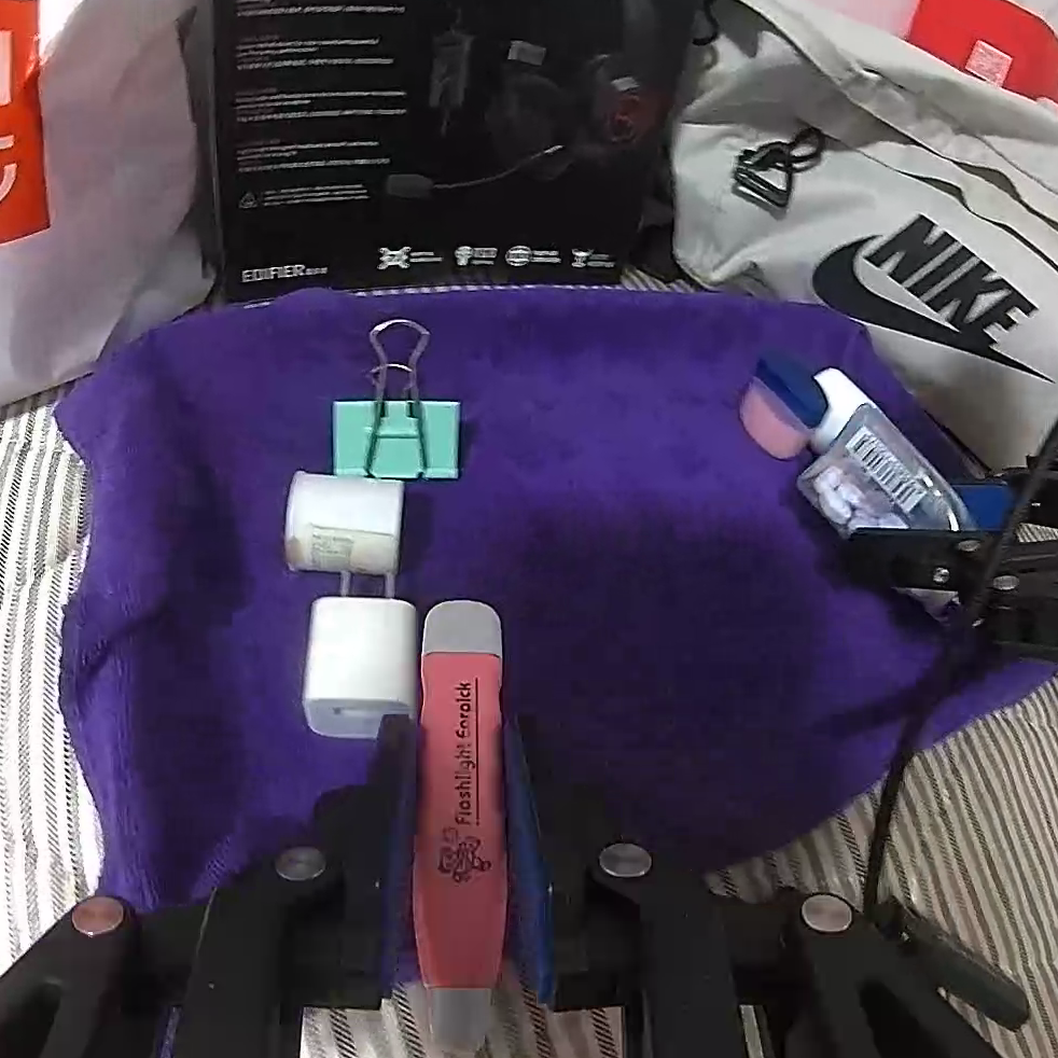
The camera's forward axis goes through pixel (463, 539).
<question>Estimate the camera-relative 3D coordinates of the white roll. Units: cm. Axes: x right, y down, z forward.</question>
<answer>-3.1, -1.1, 17.9</answer>
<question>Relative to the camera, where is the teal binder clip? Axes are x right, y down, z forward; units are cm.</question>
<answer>-1.9, -4.1, 21.6</answer>
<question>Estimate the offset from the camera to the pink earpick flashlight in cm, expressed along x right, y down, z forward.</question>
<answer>0.1, 3.8, 10.8</answer>
